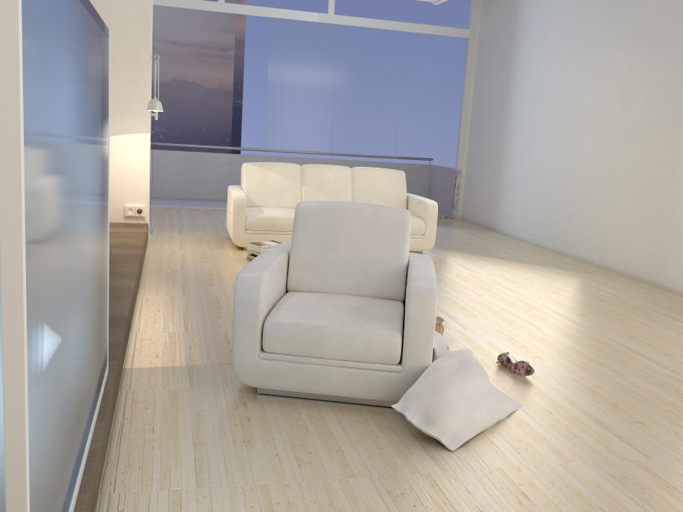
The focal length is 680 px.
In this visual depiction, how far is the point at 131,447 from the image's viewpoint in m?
2.58

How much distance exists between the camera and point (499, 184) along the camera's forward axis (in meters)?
9.44

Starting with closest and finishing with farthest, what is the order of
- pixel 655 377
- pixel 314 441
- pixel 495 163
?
pixel 314 441
pixel 655 377
pixel 495 163

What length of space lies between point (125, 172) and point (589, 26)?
206 inches

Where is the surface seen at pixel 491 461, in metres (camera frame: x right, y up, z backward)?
(0.58, -0.80, -2.65)

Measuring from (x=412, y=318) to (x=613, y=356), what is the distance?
177cm

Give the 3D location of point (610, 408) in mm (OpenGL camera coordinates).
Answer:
(1299, -735, -3284)

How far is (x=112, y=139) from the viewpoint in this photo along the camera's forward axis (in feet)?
22.4

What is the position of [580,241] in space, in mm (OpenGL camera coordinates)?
(2663, 162, -7559)

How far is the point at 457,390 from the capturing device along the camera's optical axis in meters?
2.92

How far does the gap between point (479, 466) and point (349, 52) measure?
814cm

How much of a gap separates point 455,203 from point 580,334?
6.24 meters

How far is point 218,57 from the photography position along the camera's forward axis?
1582cm

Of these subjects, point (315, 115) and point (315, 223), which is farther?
point (315, 115)

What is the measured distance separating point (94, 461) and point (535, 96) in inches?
301

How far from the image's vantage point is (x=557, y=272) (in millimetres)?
6737

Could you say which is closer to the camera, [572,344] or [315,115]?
[572,344]

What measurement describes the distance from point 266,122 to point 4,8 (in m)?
8.81

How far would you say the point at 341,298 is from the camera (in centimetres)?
347

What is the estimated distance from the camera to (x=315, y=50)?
9691 millimetres

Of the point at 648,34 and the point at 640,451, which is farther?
the point at 648,34

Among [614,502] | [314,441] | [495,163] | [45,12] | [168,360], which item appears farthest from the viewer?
[495,163]

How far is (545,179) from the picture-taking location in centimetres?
829
